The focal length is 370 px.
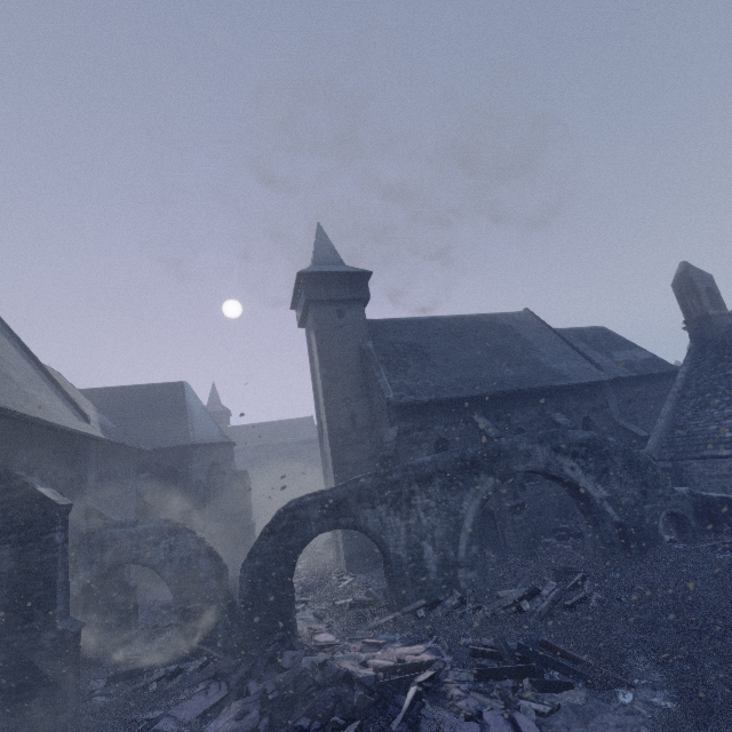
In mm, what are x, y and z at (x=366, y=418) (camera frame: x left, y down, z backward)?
(-30, 2697, -18969)

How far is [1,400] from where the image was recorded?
873 cm

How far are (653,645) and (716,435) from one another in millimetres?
12657

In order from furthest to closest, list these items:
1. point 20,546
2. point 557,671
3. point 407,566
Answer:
point 407,566, point 20,546, point 557,671

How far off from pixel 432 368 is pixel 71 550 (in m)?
15.8

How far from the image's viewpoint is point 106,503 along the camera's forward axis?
15.0 m

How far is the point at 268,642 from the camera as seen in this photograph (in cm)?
951

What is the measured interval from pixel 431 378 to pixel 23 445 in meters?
15.3

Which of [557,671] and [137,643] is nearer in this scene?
[557,671]

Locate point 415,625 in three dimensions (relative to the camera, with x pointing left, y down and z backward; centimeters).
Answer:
(-142, 737, -1041)

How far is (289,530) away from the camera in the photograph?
1102 cm

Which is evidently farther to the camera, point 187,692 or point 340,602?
point 340,602

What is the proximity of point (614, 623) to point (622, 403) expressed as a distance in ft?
51.6

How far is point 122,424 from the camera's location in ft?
72.4

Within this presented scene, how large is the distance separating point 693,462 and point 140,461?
2785 centimetres

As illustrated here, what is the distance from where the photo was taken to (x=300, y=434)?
54.5m

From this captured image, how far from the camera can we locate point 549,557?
1405cm

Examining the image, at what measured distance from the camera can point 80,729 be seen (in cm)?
775

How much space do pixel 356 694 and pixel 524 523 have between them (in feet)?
35.9

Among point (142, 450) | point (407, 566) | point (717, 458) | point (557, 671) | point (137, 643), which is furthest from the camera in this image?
point (142, 450)

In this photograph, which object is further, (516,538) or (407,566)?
(516,538)

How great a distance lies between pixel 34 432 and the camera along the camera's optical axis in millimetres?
9977

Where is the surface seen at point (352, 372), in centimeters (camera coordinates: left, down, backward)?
(70, 34, -1958)
